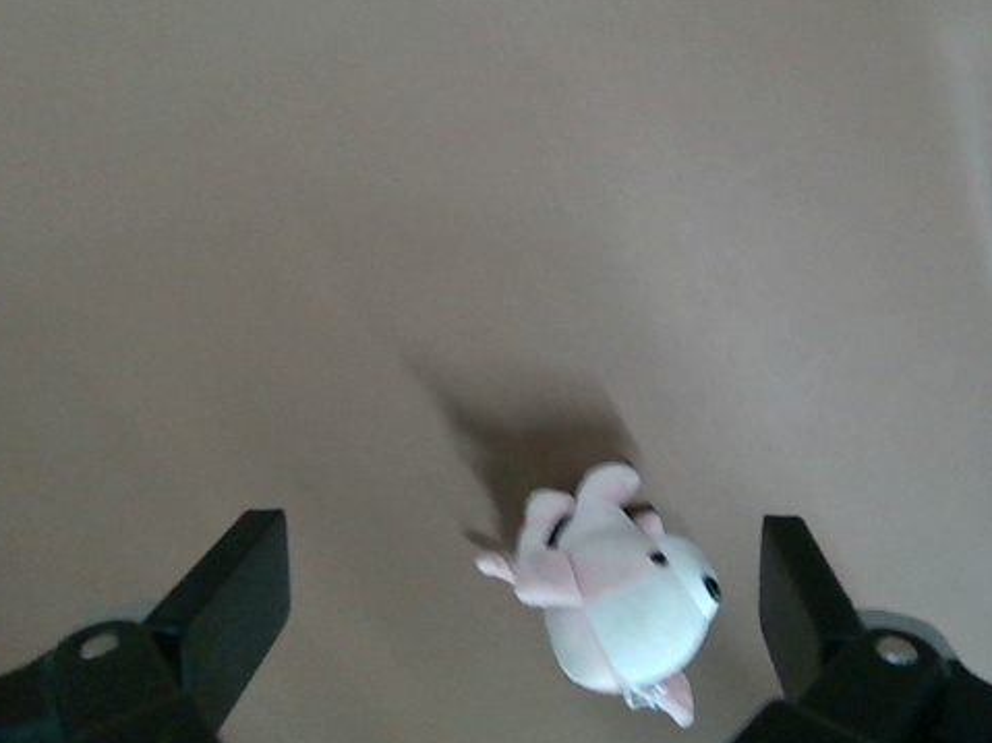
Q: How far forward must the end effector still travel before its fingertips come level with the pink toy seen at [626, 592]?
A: The approach-axis offset between the TCP and the pink toy seen at [626, 592] is 32.3 centimetres.
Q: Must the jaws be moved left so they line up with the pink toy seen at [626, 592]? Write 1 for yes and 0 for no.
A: 0
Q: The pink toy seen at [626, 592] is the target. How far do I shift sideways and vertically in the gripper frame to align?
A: The alignment correction needed for the pink toy seen at [626, 592] in the end effector's frame is 4.1 centimetres right and 17.5 centimetres down.
